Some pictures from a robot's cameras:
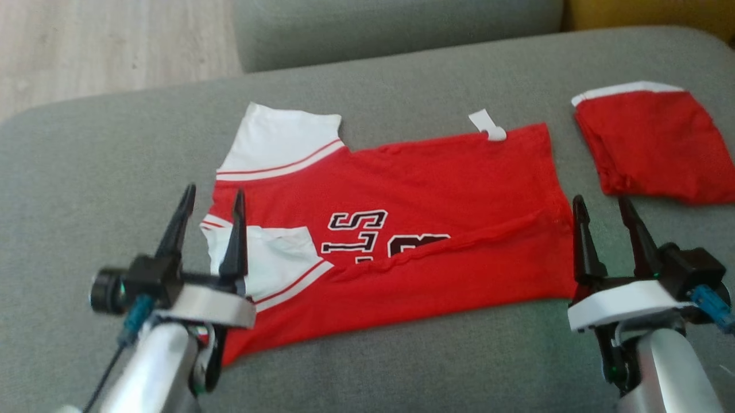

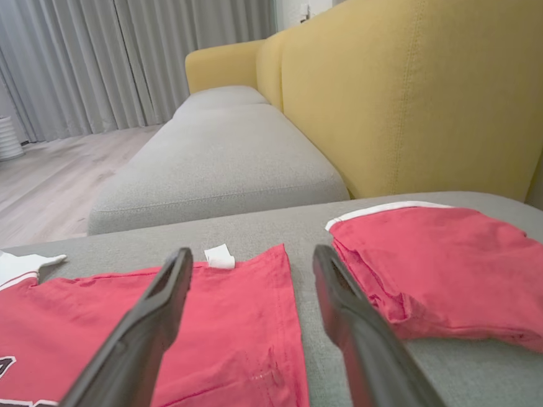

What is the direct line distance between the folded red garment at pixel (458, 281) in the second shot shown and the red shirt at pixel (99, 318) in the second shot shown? 0.279 m.
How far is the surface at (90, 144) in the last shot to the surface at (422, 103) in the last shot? 3.136 m.
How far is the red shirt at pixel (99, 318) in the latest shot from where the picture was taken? 0.235 m.
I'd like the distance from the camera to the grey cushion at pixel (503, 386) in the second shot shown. 0.178 m.
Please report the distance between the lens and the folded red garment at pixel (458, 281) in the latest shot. 0.221 m.
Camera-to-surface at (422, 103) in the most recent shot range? 0.520 m.
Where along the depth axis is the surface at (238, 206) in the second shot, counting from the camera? 0.600 m.
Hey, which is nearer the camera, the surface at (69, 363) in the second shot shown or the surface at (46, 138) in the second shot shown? The surface at (69, 363) in the second shot shown.
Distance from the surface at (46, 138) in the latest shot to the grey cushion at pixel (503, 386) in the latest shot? 4.307 m.
